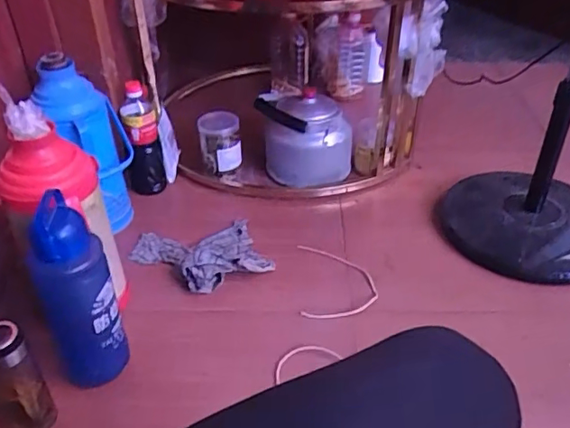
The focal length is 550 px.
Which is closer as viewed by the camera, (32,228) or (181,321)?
(32,228)

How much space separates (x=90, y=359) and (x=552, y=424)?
709 millimetres

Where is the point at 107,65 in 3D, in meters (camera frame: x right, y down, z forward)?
(-0.362, -0.303, 1.124)

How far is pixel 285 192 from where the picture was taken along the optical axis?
1.26 metres

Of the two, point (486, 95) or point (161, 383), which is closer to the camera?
point (161, 383)

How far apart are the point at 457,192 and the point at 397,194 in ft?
0.43

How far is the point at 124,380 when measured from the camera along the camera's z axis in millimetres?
893

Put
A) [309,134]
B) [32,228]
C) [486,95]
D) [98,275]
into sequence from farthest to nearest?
[486,95]
[309,134]
[98,275]
[32,228]

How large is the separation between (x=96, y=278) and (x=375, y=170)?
71.2 cm

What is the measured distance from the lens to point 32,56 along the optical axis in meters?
1.01

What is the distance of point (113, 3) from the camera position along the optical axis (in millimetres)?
1067

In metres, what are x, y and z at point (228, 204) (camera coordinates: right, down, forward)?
(-0.128, -0.021, 1.251)

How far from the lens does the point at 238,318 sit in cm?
99.4

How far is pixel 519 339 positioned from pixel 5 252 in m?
0.94

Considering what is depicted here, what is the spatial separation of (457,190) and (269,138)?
1.438 ft

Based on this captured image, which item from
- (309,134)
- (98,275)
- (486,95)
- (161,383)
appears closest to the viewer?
(98,275)

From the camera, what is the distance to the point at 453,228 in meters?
1.15

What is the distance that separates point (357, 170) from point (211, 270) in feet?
1.65

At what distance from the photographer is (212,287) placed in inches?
40.65

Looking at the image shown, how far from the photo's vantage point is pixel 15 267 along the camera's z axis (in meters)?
1.05

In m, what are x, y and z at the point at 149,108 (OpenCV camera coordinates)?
(-0.290, -0.224, 1.177)

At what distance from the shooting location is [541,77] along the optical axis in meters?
1.24

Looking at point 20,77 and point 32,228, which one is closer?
point 32,228
